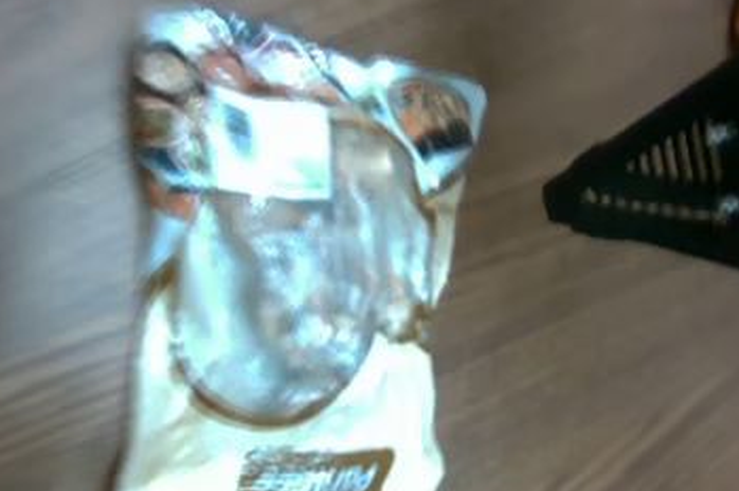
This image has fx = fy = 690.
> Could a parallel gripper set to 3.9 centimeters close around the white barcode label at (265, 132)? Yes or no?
no
